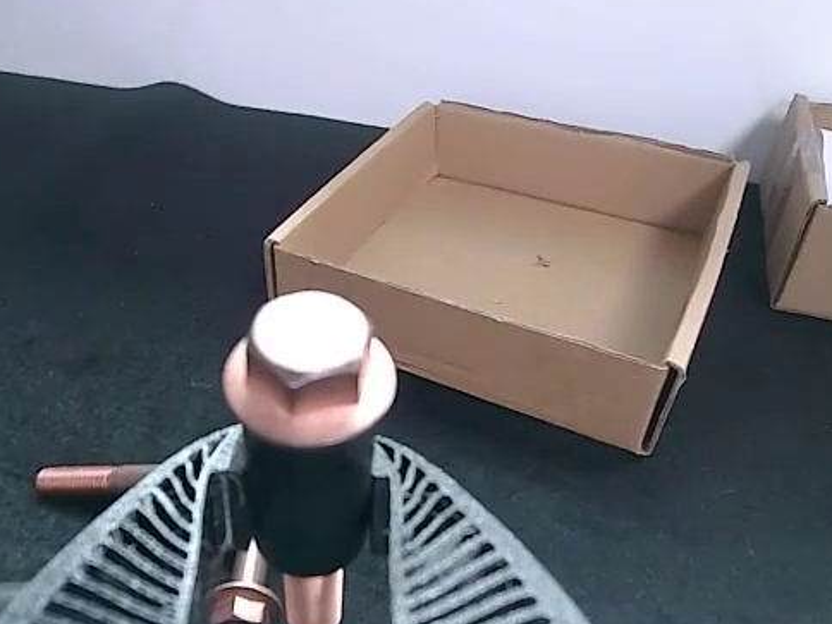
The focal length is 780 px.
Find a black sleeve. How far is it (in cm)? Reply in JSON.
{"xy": [310, 511], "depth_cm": 11.6}
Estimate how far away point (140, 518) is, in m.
0.11
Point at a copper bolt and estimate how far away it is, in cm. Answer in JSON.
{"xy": [308, 375], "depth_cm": 10.0}
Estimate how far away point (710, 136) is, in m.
0.41
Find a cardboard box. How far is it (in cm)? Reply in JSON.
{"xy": [502, 346], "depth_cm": 26.4}
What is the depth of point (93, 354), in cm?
31.9
